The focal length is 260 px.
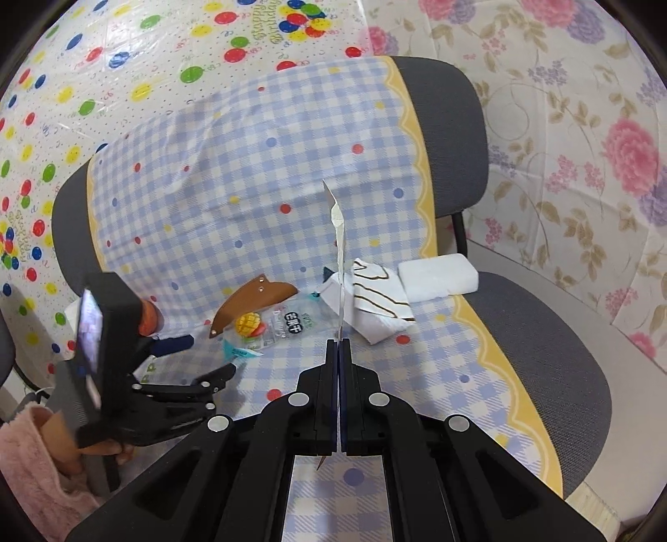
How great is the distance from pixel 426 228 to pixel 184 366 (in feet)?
1.273

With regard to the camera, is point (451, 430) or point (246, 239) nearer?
point (451, 430)

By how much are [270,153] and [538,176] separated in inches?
17.19

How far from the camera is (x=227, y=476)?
0.052 metres

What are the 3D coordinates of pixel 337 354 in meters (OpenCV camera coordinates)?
(0.000, 0.031, 0.111)

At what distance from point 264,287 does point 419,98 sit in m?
0.366

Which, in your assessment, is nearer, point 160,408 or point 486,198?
point 160,408

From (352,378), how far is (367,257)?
0.304m

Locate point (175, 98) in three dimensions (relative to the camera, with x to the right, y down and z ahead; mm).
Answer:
(-350, -405, 362)

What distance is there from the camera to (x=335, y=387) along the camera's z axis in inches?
3.55

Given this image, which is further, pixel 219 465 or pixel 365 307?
pixel 365 307

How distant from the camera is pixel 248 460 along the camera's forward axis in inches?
1.98

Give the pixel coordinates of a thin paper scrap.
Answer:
[340, 250]

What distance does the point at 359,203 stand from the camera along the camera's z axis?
0.345m

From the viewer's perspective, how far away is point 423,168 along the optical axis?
320 millimetres

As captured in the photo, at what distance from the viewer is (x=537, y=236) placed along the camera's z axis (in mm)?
360

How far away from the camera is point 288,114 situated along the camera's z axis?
0.965 ft

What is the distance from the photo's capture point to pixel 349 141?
309 millimetres
